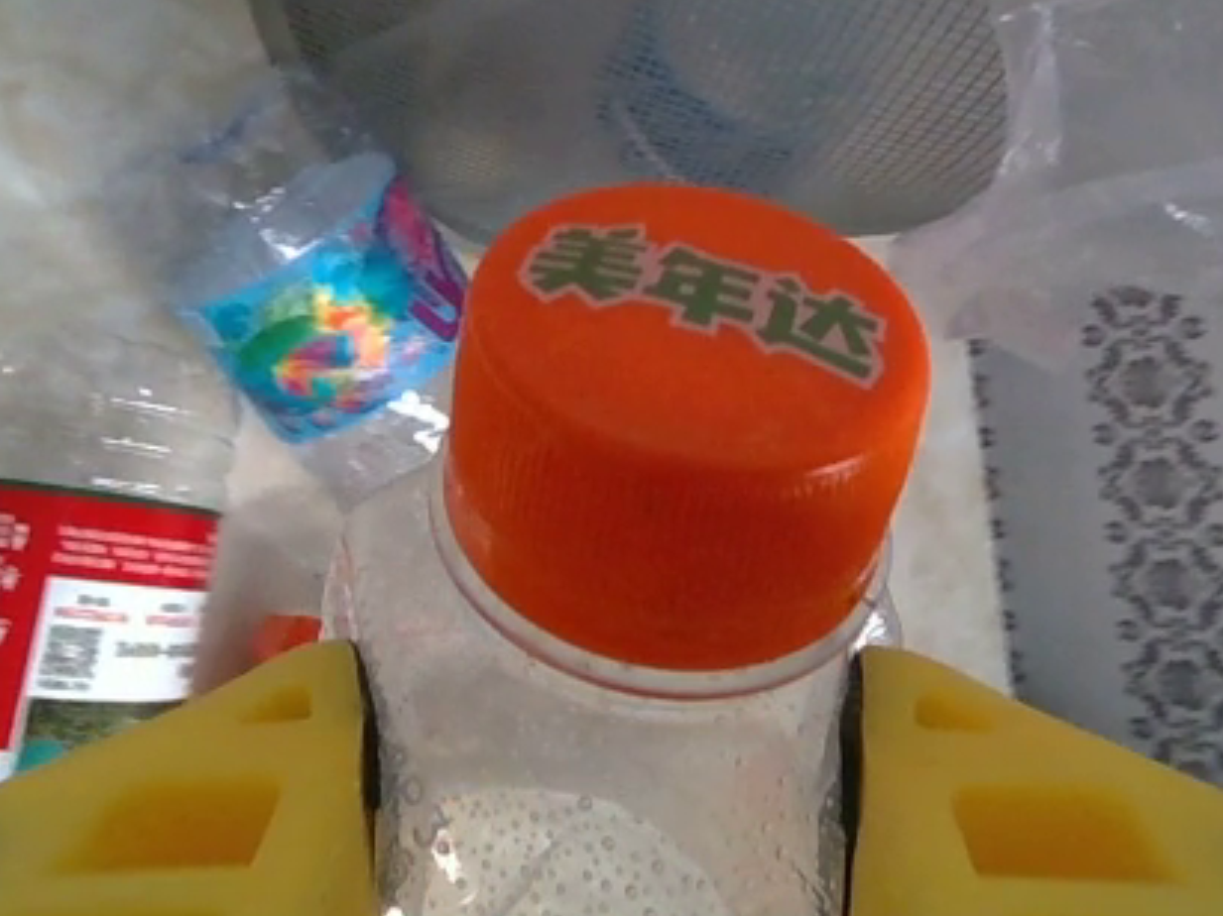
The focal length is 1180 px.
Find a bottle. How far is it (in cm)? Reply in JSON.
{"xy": [49, 631], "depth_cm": 24.1}
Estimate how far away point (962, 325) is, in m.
0.287
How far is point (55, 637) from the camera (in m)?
0.241
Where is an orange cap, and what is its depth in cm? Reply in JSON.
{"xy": [691, 373], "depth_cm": 6.8}
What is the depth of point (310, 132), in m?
0.302
